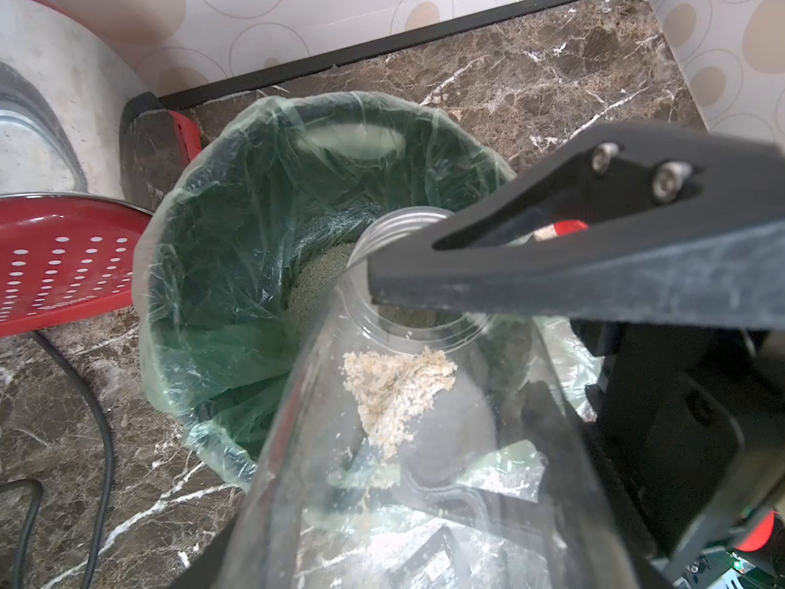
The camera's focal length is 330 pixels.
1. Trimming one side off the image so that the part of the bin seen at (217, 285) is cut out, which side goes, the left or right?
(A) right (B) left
B
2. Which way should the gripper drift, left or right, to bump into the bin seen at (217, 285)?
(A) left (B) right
A
